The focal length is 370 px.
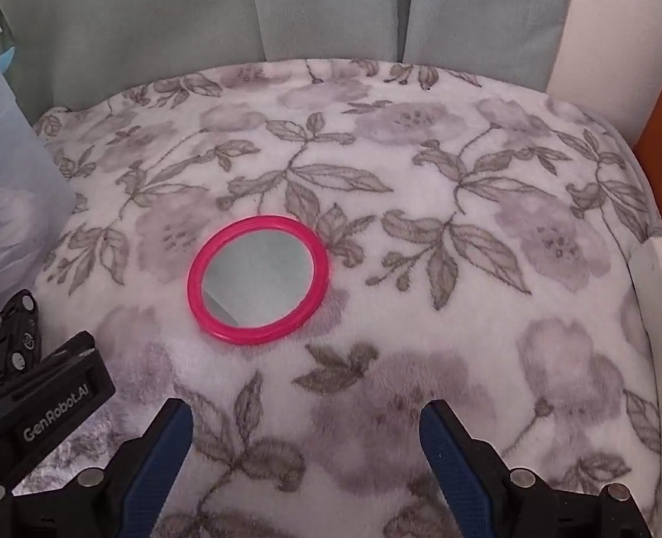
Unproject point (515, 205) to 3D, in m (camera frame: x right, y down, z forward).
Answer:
(0.106, -0.038, 0.190)

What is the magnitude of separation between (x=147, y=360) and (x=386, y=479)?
0.400 ft

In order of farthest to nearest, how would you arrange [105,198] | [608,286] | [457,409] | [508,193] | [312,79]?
[312,79] → [105,198] → [508,193] → [608,286] → [457,409]

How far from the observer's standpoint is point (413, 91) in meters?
0.262

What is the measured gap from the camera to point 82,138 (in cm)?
29.6

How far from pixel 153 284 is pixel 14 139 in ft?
0.480

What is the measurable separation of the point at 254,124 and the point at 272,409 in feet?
0.662

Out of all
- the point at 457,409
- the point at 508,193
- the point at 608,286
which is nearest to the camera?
the point at 457,409

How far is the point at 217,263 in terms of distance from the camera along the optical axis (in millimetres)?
184

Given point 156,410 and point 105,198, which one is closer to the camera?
point 156,410

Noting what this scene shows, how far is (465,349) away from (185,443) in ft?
0.381

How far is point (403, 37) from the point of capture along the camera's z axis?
24.2 cm

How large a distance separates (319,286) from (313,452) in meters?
0.074

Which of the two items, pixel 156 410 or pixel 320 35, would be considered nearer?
pixel 156 410

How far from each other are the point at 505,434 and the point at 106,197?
0.286 meters

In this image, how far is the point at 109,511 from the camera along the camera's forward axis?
5.5 centimetres

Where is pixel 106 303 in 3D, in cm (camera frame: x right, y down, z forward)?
(-12.7, 1.7, 17.9)

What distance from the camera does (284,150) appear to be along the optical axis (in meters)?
0.230

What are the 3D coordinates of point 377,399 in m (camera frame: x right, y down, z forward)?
(0.019, 0.052, 0.141)

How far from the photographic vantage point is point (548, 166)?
20.7 centimetres

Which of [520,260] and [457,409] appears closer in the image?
[457,409]

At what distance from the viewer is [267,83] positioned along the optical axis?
28.3cm

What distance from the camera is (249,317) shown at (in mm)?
165
